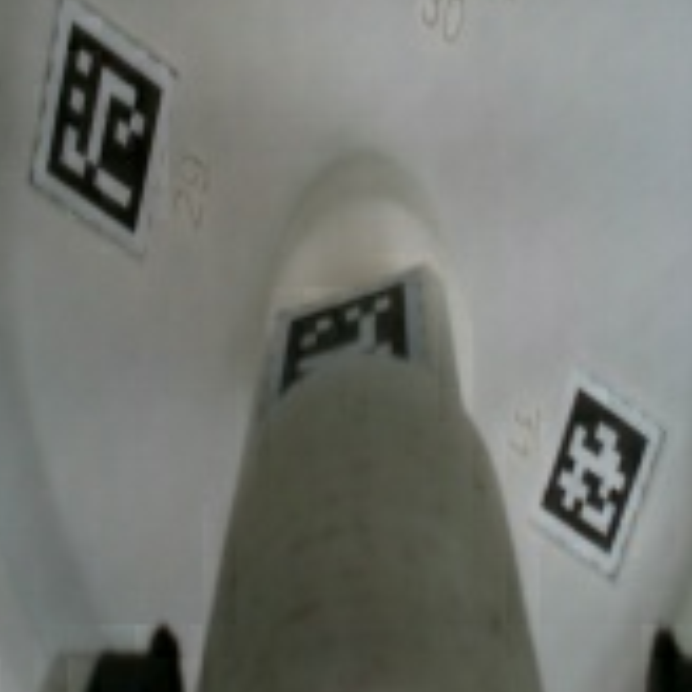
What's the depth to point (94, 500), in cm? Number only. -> 16.8
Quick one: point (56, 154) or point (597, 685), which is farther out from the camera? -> point (597, 685)
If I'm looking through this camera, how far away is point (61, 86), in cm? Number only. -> 15.0
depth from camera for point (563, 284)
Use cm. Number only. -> 15.9
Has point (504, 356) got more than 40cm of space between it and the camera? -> No.
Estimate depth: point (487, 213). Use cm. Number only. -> 15.6
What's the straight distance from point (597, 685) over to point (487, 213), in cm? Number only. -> 8.3
